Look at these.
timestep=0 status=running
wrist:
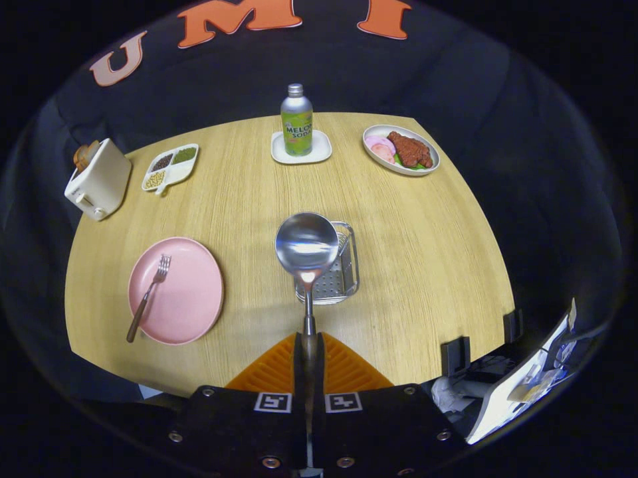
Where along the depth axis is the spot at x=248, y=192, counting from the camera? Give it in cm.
40.3 centimetres
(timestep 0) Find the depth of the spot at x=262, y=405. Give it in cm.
5.4 centimetres
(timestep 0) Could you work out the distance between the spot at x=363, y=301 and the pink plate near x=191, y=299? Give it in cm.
27.5 centimetres
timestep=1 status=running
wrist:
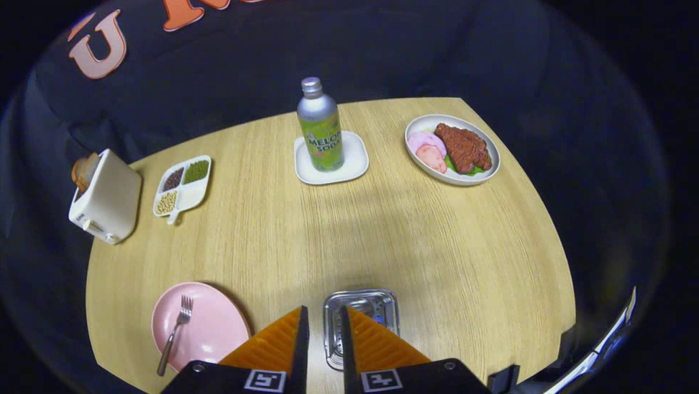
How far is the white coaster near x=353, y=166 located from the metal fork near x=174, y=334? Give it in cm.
46.6 centimetres
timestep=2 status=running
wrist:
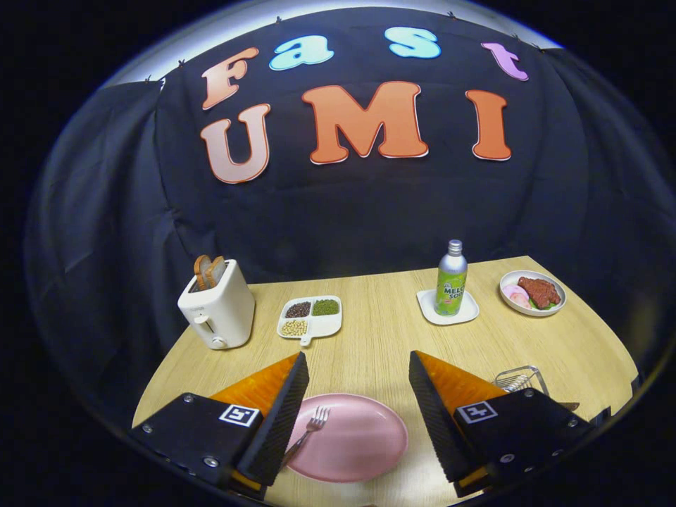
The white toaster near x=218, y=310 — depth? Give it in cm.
41.3 centimetres
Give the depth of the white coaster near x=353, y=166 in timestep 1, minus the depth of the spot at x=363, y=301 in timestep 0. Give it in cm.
11.3 centimetres
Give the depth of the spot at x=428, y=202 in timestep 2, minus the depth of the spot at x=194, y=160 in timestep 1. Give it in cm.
18.6 centimetres
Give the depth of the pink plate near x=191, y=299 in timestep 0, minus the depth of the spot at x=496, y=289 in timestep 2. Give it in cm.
-20.4 centimetres
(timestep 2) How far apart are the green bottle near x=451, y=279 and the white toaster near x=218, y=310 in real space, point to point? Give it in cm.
47.5 centimetres
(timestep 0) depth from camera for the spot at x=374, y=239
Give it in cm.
35.5 centimetres
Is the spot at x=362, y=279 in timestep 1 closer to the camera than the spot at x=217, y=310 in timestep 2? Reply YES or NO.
YES
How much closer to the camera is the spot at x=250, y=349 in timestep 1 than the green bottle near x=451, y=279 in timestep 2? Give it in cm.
33.5 centimetres
